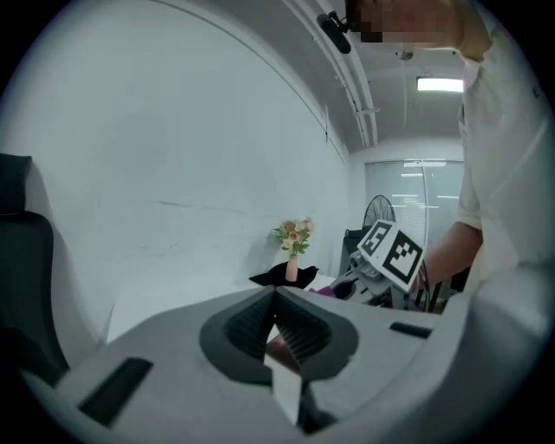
Is the camera closer to pixel column 191, row 151 than to pixel column 321, row 316? no
So how far away from us is pixel column 347, row 304 in this picture? Tell me briefly. Somewhere near 71 mm.
pixel column 184, row 271 vs pixel column 380, row 149, which is further away
Tell me briefly. Pixel column 380, row 149, by depth.
How far is pixel column 239, row 267 from where the picture was taken? Answer in a sentence. That's 551 mm.
